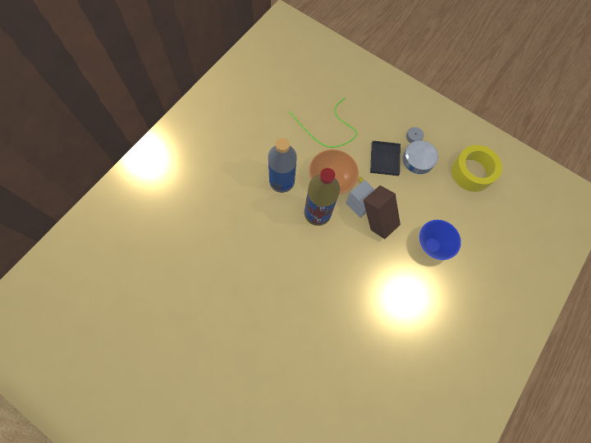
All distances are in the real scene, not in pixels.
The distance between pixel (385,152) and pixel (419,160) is 91 millimetres.
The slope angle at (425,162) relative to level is 0°.
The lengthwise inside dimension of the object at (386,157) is 85 millimetres.
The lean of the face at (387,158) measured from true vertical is 90°.
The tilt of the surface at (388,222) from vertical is 29°.
